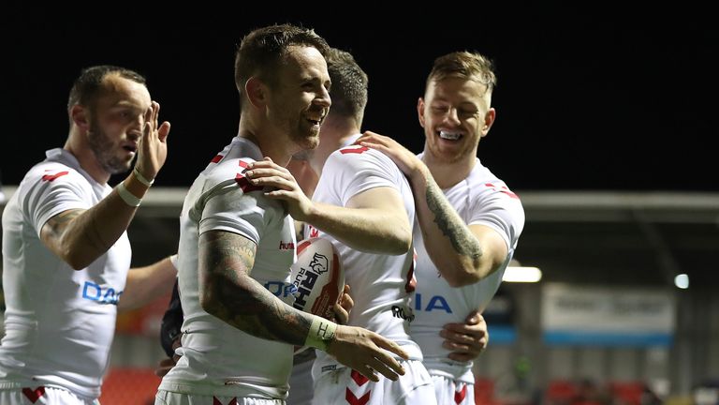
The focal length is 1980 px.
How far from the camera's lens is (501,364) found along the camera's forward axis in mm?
55719

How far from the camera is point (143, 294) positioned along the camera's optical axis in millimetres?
10859

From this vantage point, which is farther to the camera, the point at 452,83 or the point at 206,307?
the point at 452,83

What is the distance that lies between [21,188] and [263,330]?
3.68 metres

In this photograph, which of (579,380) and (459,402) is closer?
(459,402)

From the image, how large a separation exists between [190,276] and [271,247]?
0.31 metres

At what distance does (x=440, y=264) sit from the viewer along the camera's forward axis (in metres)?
8.60

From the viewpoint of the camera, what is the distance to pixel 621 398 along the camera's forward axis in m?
45.8

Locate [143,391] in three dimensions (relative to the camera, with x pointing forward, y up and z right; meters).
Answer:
(38.19, -3.64, -4.16)

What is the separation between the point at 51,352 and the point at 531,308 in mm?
46369

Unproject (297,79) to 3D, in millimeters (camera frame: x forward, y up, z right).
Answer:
(7008, 436, -220)

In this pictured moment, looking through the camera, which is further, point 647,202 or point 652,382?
point 652,382

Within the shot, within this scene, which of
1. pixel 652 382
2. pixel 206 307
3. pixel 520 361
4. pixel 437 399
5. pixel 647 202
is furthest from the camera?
pixel 652 382

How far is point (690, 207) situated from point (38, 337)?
2534 centimetres

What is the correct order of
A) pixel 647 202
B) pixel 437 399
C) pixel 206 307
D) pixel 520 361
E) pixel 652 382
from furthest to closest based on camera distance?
pixel 652 382 → pixel 520 361 → pixel 647 202 → pixel 437 399 → pixel 206 307

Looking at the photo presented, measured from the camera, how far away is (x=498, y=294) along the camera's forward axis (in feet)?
158

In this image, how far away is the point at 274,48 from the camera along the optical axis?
7008 mm

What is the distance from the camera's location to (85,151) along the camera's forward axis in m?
10.4

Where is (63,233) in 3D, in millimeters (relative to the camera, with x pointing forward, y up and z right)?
(8695, -138, -1302)

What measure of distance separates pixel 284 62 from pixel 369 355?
1.25 m

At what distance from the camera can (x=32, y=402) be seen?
9.16 m

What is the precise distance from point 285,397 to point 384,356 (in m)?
0.74

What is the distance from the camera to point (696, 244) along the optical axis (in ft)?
141
